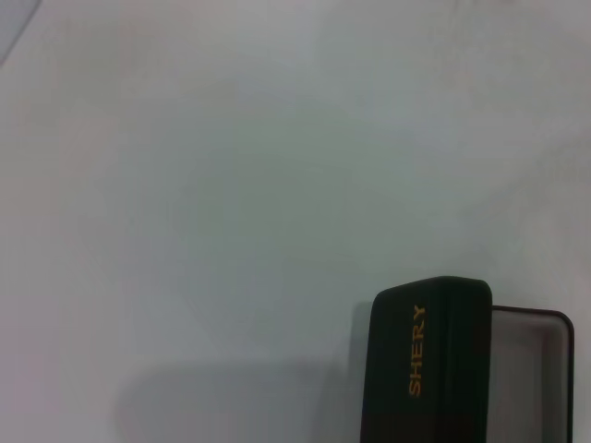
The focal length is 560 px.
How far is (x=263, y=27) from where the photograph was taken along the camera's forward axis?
0.41 meters

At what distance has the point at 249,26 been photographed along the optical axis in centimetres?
40.9
